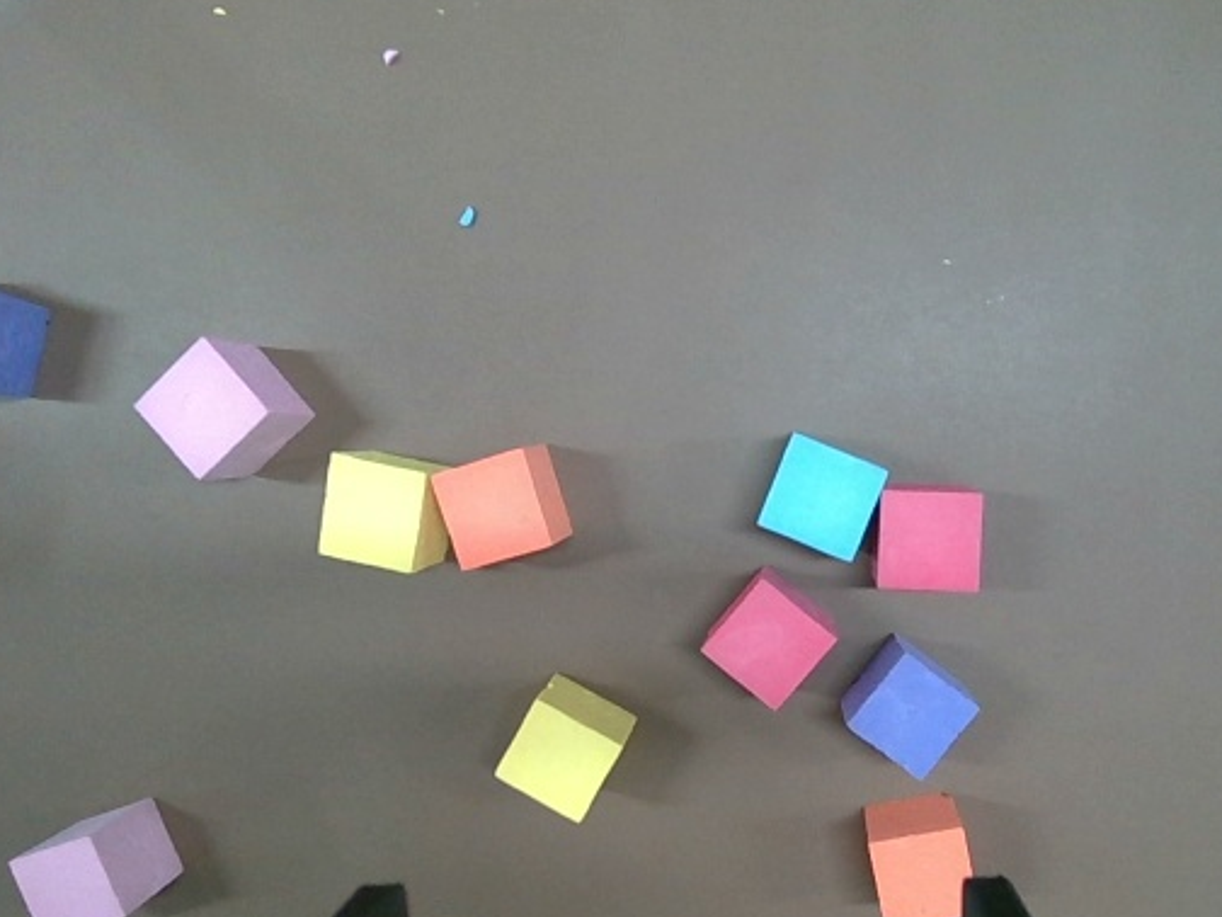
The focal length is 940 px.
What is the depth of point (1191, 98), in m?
0.563
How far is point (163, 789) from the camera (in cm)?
65.6
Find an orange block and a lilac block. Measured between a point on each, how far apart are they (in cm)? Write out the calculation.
Orange block: at (505, 508), depth ≈ 56.0 cm
Lilac block: at (224, 411), depth ≈ 56.2 cm
Offset across the image ≈ 18.1 cm
Depth offset = 56.2 - 56.0 = 0.2 cm
Distance = √(offset across the image² + depth offset²) = √(18.1² + 0.2²) = 18.1 cm
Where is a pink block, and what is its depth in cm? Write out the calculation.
Pixel: (769, 641)
Edge pixels: (736, 681), (803, 597)
Span in the image = √((803 - 736)² + (681 - 597)²) = 107 px
Real span ≈ 6.4 cm
Distance from the camera = focal length · real span / span in the image = 940 · 6.4 / 107 = 56.2 cm
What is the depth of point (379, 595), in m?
0.632
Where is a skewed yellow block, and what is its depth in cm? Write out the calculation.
Pixel: (568, 741)
Edge pixels: (537, 798), (595, 695)
Span in the image = √((595 - 537)² + (798 - 695)²) = 118 px
Real span ≈ 7.4 cm
Distance from the camera = focal length · real span / span in the image = 940 · 7.4 / 118 = 58.9 cm
